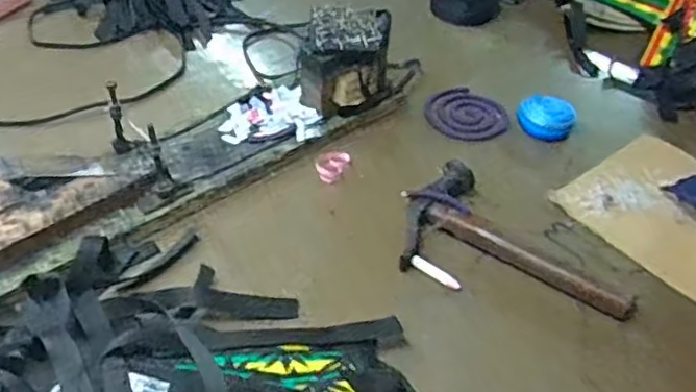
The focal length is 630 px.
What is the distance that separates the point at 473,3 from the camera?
87.4cm

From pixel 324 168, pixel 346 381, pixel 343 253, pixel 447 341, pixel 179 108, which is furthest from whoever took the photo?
pixel 179 108

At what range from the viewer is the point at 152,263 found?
535mm

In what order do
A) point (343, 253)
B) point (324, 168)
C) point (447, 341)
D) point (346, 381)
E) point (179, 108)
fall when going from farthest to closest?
point (179, 108)
point (324, 168)
point (343, 253)
point (447, 341)
point (346, 381)

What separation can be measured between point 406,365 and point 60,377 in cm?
23.7

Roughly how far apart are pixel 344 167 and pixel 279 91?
0.12 meters

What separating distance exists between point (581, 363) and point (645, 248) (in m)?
0.13

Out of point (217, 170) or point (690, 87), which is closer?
point (217, 170)

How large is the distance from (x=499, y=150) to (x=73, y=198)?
410mm

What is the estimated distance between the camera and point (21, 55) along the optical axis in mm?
760

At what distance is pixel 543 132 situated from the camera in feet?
2.22

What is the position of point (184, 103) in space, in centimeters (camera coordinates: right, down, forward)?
(-18.6, -10.5, 69.7)

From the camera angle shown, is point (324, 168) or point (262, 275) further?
point (324, 168)

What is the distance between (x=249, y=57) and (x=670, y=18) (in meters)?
0.51

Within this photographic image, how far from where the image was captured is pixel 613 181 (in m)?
0.63

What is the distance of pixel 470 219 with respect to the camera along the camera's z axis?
560mm

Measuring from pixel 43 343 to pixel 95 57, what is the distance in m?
0.48

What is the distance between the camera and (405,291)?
526mm

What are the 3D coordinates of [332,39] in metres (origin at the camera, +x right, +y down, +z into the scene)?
(-0.016, -0.154, 0.605)

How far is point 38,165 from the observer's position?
0.56 meters

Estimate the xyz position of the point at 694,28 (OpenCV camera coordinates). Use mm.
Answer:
(390, -192, 729)

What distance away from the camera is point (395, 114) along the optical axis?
69.3 cm

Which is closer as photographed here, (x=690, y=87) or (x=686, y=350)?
(x=686, y=350)
